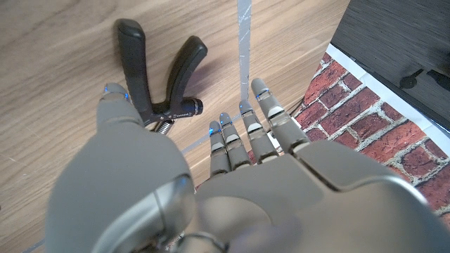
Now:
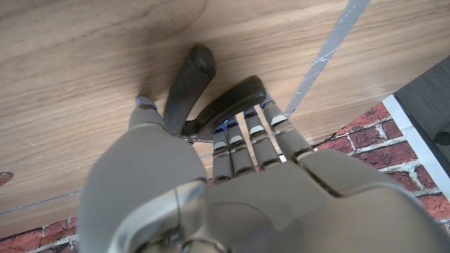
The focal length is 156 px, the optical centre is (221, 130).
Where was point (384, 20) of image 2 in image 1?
out of view
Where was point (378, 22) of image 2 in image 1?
out of view
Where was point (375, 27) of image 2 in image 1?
out of view
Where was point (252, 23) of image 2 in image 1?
out of view
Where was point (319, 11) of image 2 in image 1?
out of view
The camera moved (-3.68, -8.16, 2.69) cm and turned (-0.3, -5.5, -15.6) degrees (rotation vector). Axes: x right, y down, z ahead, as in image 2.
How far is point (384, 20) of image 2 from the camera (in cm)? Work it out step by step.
Same point in image 1: out of view, so can't triangulate
Estimated depth ≈ 10.1 cm
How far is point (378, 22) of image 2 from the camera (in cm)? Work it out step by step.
Same point in image 1: out of view, so can't triangulate
Estimated depth ≈ 10.1 cm
